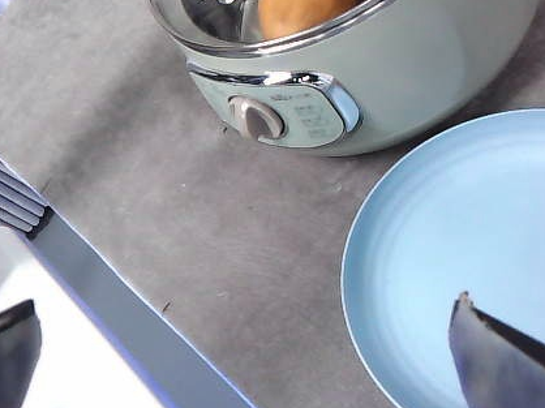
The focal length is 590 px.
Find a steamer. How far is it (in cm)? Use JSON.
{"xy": [368, 46], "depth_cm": 32.0}
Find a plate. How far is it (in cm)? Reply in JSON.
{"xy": [524, 270], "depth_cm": 33.6}
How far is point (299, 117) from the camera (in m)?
0.360
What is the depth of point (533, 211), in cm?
34.8
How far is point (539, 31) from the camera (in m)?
0.404
